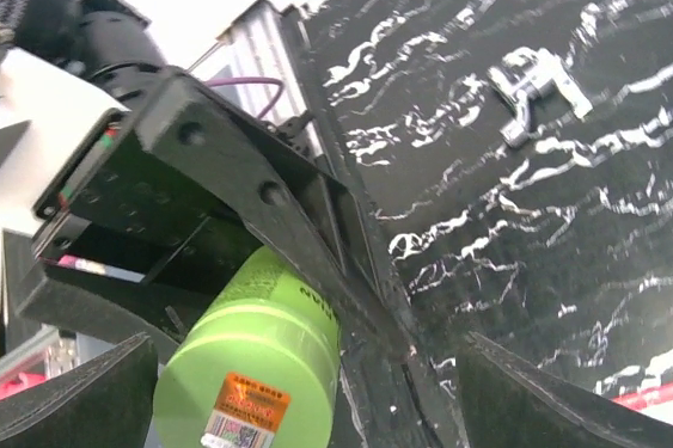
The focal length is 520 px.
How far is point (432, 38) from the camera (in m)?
0.593
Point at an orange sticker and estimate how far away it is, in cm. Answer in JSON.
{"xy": [254, 403], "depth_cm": 13.9}
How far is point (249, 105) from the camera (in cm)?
73.0
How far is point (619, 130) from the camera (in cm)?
46.3
